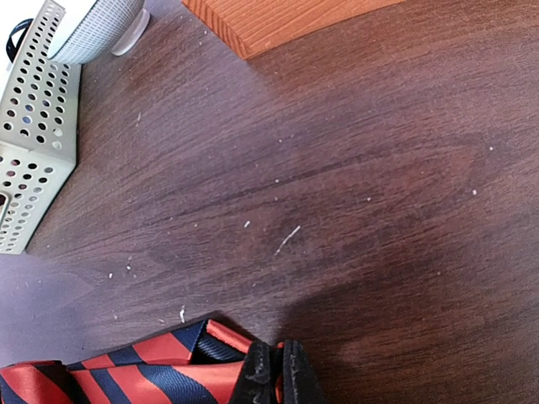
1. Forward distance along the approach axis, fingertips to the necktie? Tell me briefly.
Close to 0.007 m.
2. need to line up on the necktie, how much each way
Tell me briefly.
That's 0.039 m to the left and 0.023 m down.
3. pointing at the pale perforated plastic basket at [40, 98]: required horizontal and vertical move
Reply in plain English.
Needs 0.205 m to the left and 0.097 m up to point at the pale perforated plastic basket.
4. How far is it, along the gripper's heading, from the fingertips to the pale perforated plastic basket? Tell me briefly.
Around 0.137 m to go.
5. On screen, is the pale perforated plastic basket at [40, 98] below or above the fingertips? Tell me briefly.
In the camera image, the pale perforated plastic basket at [40, 98] is above the fingertips.
